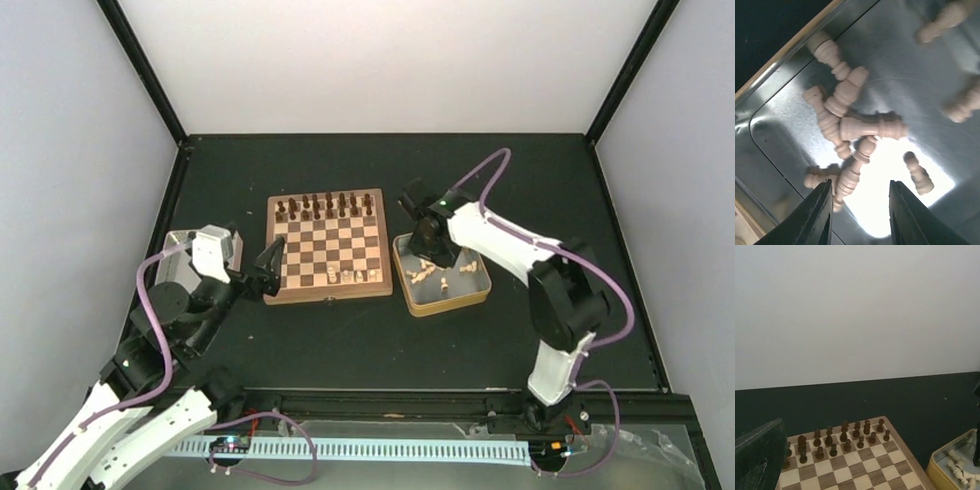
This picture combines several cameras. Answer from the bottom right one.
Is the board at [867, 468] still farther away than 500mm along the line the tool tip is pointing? Nope.
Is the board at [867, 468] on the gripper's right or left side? left
